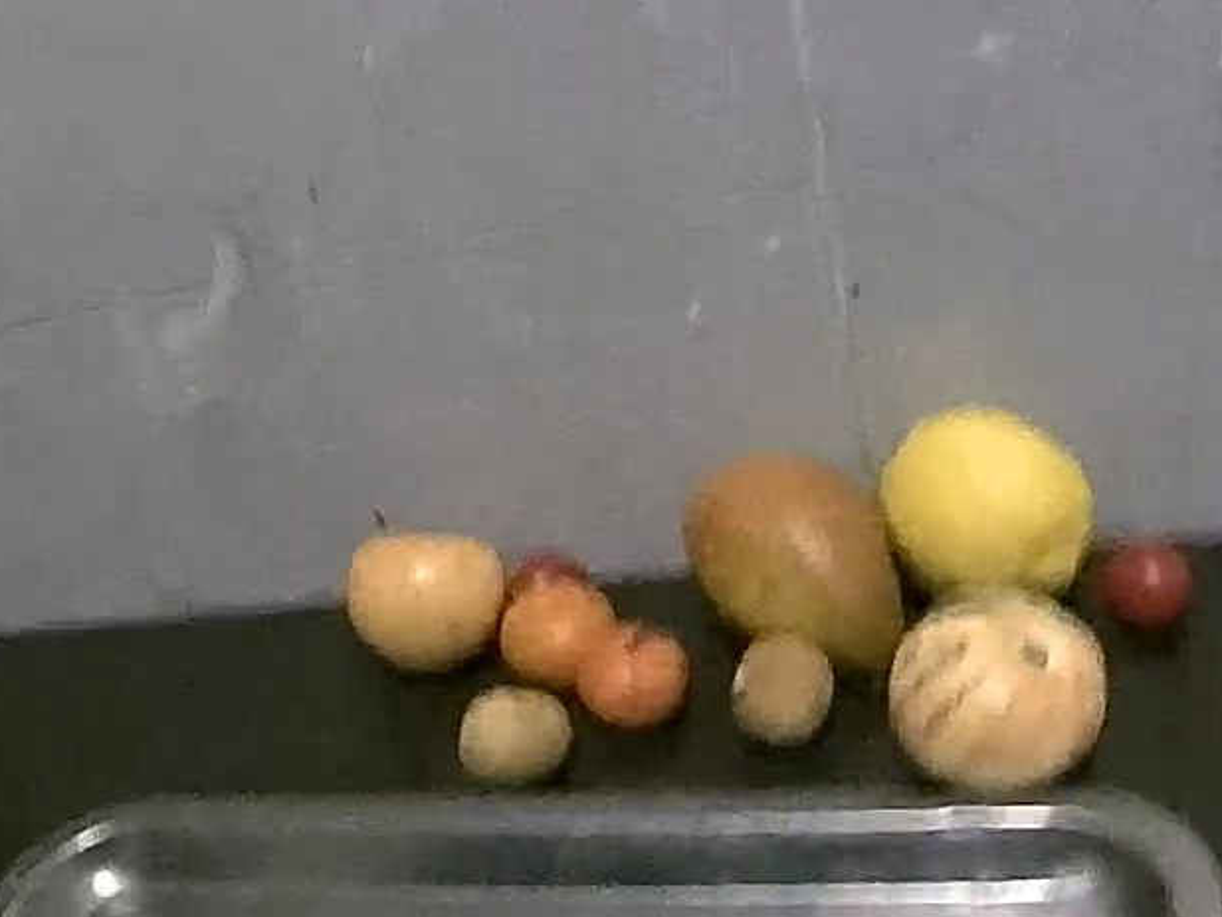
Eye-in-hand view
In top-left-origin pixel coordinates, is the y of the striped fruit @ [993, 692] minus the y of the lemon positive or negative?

positive

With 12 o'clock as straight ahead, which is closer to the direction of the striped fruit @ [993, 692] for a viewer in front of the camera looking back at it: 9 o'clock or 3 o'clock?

9 o'clock

